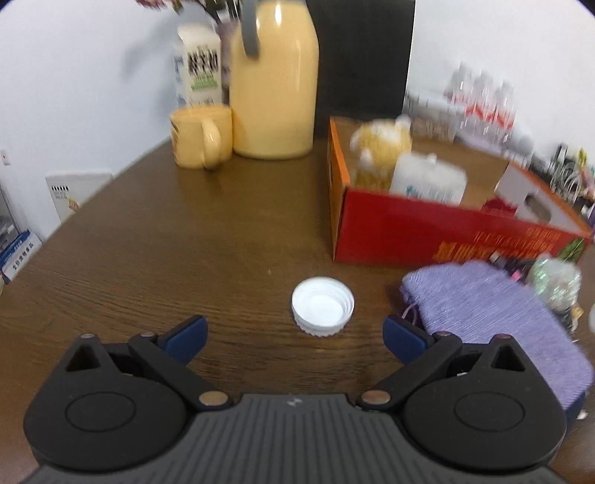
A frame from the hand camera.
Which direction, right or left from the camera's perspective, does the yellow plush toy travel if someone pushes it directly toward the yellow jug?
Answer:
left
If the wrist camera were aimed at the yellow jug, which way should it pan to aim at the yellow plush toy, left or right?
Answer:
right
To drag a selection box from the center of the yellow plush toy to the center of the wide white cap located at column 323, row 303 in top-origin pixel coordinates, would the y displacement be positive or negative?
Answer:
positive
Which would a vertical shutter slit moving right-to-left across the frame expose last, the yellow mug or the wide white cap located at column 323, row 303?
Answer:
the yellow mug
If you scatter-plot the objects' pixel coordinates on matplotlib's default y-up axes without inverting them, which of the yellow jug or the wide white cap located at column 323, row 303 is plotted higher?
Answer:
the wide white cap
If the yellow mug were turned to face away from the wide white cap located at column 323, row 303, which way would it face in the image, left or right?
Answer:
left
